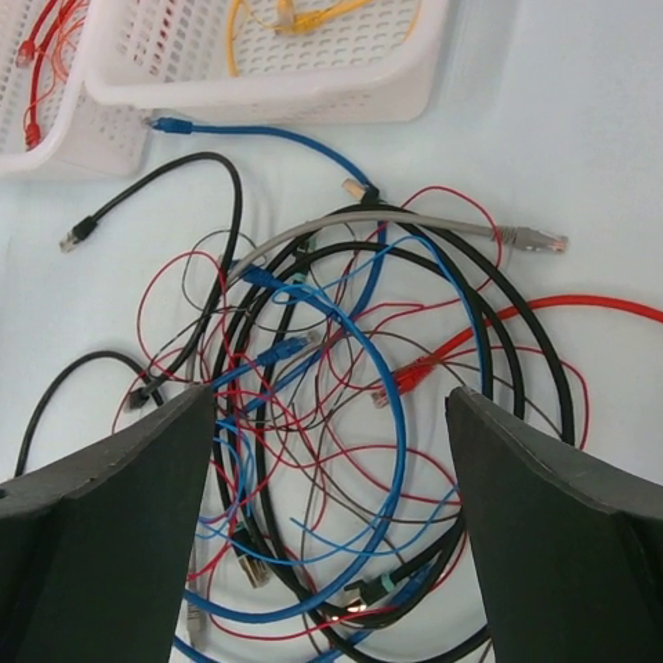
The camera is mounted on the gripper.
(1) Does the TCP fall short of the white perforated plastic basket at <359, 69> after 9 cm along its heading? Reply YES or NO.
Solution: YES
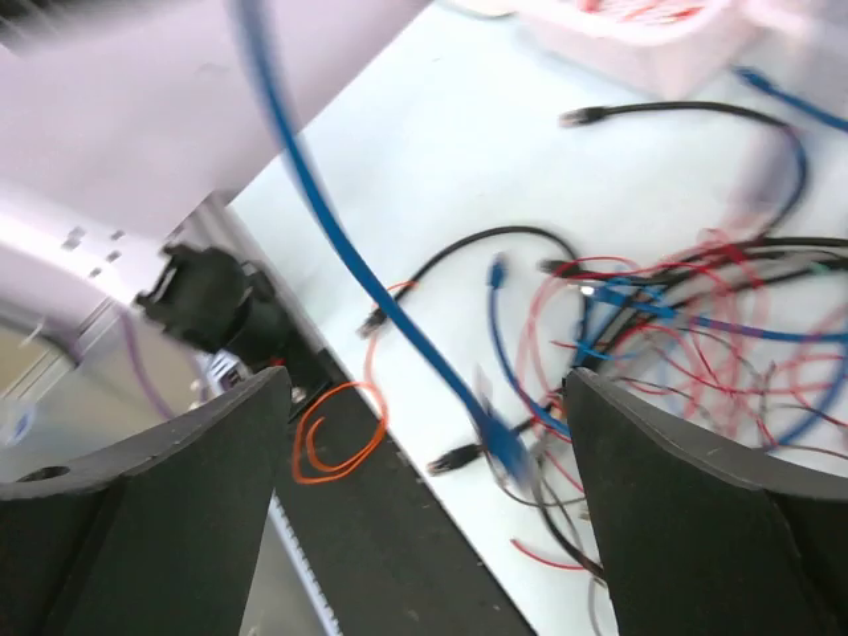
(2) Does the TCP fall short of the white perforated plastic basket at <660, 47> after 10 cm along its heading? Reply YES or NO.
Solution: YES
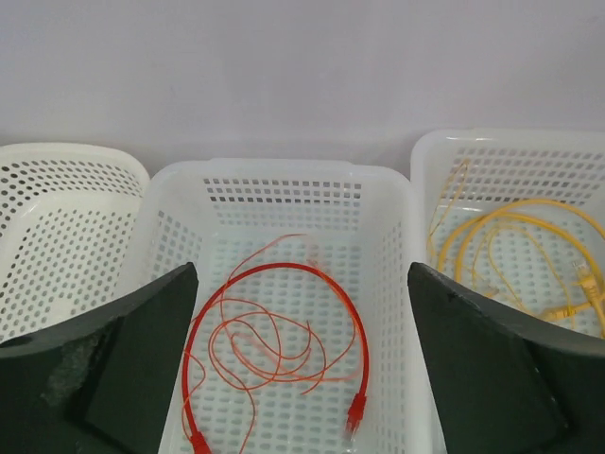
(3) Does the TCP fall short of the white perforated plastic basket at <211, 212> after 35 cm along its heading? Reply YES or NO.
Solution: NO
